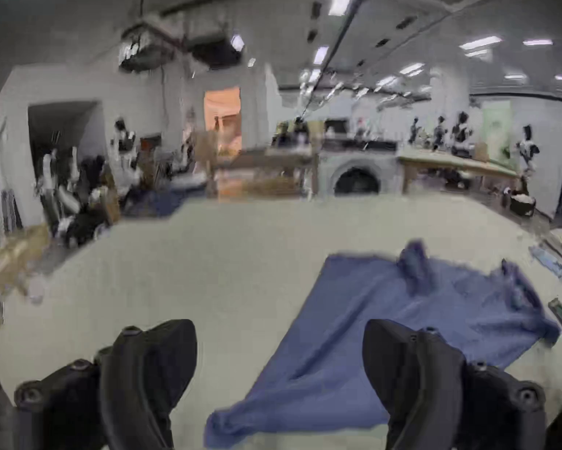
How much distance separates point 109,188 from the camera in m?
3.438

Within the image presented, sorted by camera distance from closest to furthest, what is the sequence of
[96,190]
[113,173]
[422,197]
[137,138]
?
1. [422,197]
2. [96,190]
3. [113,173]
4. [137,138]

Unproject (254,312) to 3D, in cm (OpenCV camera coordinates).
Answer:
(-5.1, 16.7, 37.2)

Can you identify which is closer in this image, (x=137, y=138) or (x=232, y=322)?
(x=232, y=322)

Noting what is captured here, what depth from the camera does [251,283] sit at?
45.3 cm

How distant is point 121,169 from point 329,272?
12.632ft

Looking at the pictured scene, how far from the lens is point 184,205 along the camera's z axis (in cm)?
99.1

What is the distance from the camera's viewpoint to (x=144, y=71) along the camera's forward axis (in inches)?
153.57

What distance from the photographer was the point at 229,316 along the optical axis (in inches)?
14.25

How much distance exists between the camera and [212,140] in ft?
4.589

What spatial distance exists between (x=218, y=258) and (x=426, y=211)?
858mm

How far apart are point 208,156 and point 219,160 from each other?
8.8 cm

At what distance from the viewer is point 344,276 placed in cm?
43.4

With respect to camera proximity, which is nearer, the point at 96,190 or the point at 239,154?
the point at 239,154

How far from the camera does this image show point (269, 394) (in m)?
0.224

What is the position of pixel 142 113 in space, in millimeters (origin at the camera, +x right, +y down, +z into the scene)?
(-3578, -2897, 4086)

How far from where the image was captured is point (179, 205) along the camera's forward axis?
962 mm

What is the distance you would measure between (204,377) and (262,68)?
6686 mm

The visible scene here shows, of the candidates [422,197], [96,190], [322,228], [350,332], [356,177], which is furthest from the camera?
[96,190]

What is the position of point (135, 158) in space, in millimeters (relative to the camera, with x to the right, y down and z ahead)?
(-2552, -1180, 2942)

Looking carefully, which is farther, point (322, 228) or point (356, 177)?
point (356, 177)

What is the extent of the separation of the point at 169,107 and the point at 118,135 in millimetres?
2861

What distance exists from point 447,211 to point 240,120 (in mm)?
6140
